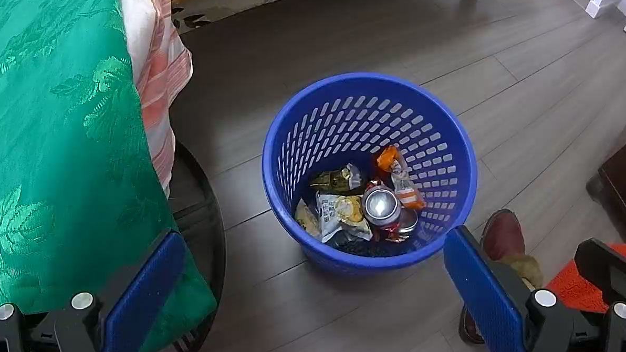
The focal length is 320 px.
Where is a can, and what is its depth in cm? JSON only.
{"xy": [382, 206], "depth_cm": 48.4}
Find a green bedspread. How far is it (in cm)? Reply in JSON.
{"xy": [46, 48], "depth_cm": 14.9}
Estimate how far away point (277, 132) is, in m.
0.38
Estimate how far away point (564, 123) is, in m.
0.70
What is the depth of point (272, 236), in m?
0.58
